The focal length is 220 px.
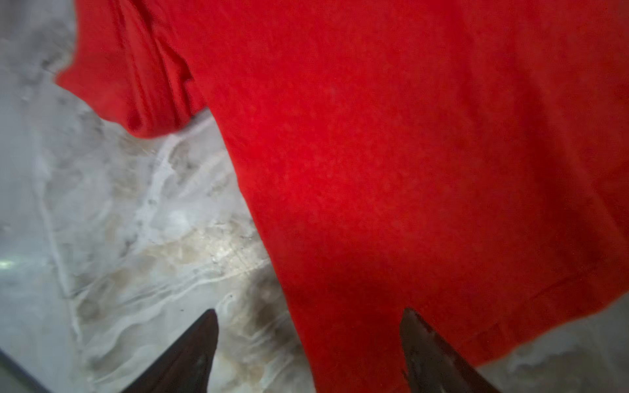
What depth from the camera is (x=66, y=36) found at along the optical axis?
13.1cm

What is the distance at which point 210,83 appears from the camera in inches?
4.46

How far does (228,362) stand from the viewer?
0.372 feet

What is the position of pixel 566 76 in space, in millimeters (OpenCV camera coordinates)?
(109, -47, 94)

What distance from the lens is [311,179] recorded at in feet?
0.356

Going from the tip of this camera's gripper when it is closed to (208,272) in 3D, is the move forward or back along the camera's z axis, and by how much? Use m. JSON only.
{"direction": "forward", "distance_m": 0.022}

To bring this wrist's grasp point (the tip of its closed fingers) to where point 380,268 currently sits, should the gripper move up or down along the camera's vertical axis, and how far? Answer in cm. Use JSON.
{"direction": "up", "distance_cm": 1.8}

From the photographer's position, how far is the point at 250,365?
0.112 meters

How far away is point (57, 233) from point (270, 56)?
0.511 feet

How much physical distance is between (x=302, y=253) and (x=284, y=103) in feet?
0.232

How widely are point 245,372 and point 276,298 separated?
0.128 ft

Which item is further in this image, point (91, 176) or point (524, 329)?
point (91, 176)

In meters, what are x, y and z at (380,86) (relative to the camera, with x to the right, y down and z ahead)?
(0.033, -0.048, 0.104)

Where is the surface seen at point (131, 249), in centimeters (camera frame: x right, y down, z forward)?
(-9.9, 2.8, 12.3)

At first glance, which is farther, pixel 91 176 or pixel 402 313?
pixel 91 176

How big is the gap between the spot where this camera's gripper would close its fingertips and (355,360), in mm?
34

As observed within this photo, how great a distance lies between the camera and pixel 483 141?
0.322ft

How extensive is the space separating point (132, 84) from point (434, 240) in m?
0.159

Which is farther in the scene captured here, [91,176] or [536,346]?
[91,176]

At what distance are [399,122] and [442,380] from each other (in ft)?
0.301

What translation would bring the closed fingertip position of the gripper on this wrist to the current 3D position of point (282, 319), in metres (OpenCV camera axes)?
(-0.012, 0.008, 0.016)

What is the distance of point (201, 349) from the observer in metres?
0.079

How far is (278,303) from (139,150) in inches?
4.31

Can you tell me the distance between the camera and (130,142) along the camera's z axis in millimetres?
124

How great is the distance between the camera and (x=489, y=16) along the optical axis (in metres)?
0.098
